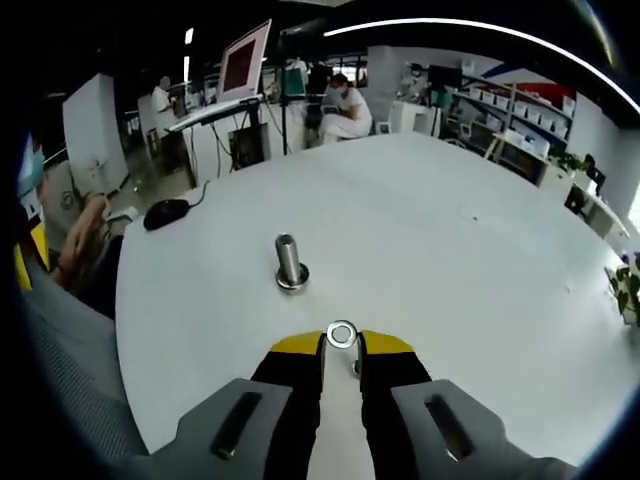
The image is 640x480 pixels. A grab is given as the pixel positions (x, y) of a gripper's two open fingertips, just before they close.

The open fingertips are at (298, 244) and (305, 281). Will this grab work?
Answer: Yes

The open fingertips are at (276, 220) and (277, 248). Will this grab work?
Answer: No

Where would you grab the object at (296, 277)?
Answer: [[269, 268], [309, 259]]

